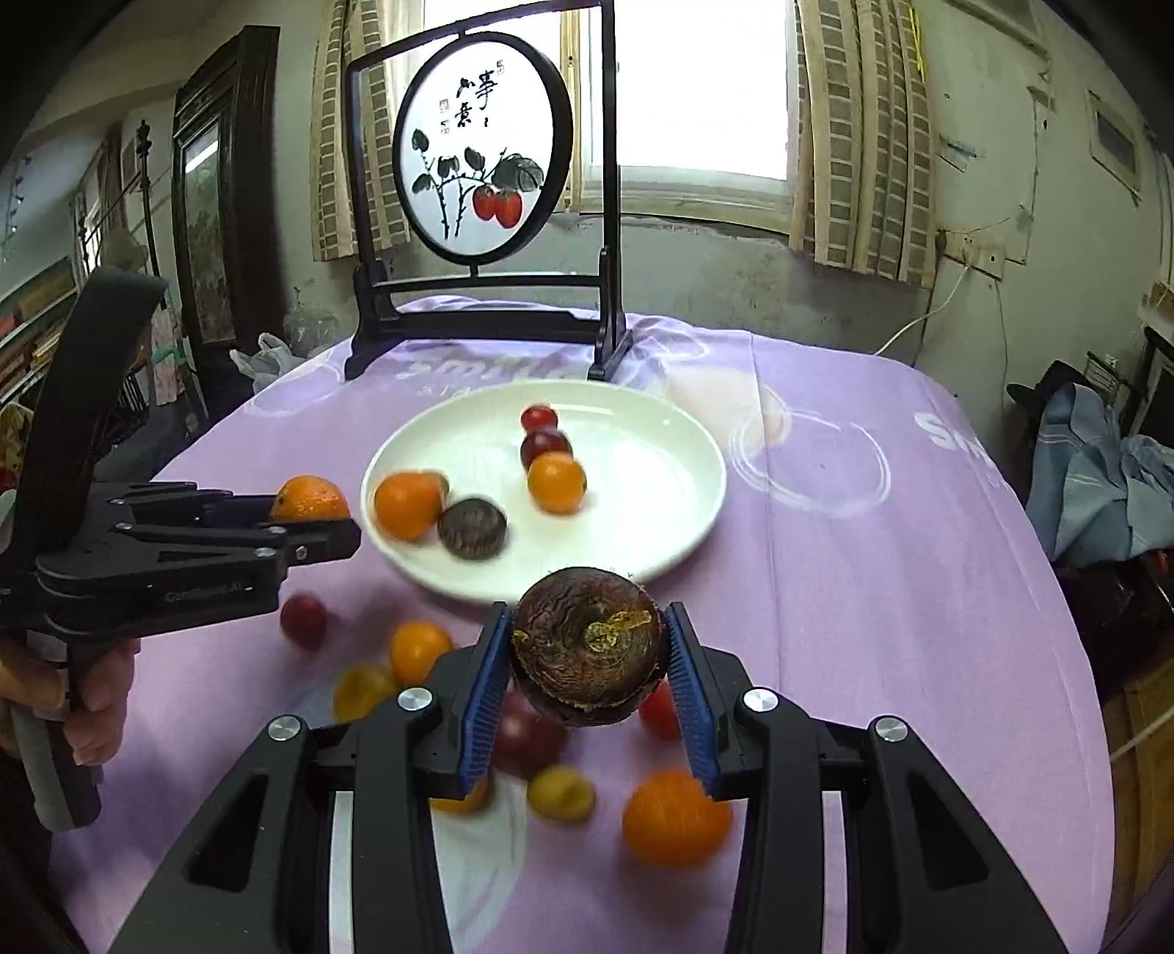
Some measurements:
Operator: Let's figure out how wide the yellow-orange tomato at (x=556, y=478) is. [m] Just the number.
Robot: 0.039
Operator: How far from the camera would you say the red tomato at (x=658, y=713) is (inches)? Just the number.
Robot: 7.3
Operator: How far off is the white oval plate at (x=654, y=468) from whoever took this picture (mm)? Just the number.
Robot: 343
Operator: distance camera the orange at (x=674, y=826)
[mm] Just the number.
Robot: 133
